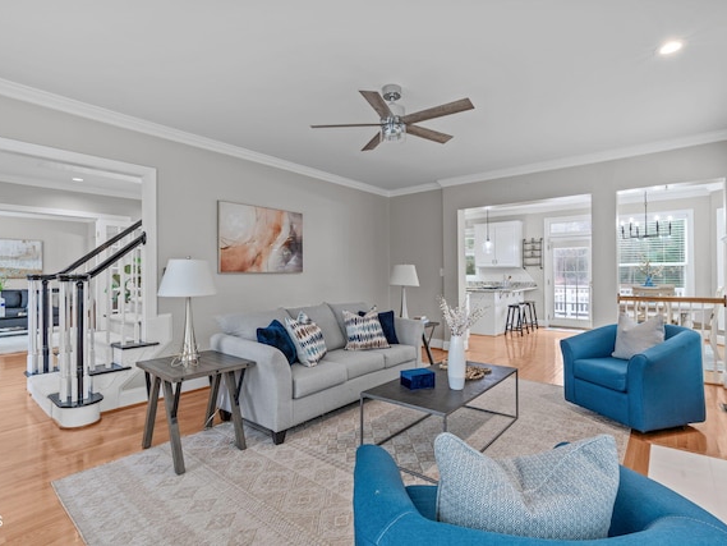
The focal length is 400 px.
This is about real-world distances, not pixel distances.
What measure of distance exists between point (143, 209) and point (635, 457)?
4614 millimetres

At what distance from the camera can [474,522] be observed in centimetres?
79

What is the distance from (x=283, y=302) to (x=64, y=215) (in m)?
4.13

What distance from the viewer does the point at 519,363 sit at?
5.36 metres

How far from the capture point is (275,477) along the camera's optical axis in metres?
2.43

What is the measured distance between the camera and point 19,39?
8.26 feet

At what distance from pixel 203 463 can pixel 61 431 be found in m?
1.45

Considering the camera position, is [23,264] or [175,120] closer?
[175,120]

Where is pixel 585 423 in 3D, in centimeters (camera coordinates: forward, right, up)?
(322, 180, -122)

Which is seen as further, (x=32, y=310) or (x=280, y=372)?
(x=32, y=310)

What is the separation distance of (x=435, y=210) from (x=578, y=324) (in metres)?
4.37

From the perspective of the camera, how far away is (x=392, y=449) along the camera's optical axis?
2794 mm

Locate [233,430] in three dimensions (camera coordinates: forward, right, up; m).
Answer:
(3.17, -1.02, -1.23)

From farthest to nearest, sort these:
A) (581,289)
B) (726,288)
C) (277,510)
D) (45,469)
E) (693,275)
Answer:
(581,289), (693,275), (726,288), (45,469), (277,510)

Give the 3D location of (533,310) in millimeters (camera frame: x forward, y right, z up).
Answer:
(8704, 3712, -808)

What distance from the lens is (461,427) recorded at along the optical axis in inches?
125

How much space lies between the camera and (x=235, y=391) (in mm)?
2883

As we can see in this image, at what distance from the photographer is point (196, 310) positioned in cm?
429

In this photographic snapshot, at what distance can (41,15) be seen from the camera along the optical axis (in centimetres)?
230

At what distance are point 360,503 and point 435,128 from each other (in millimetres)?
3755

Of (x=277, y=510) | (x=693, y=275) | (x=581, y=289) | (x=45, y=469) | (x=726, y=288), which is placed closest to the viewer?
(x=277, y=510)

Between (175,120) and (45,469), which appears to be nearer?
(45,469)

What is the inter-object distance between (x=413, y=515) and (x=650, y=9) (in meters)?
2.86
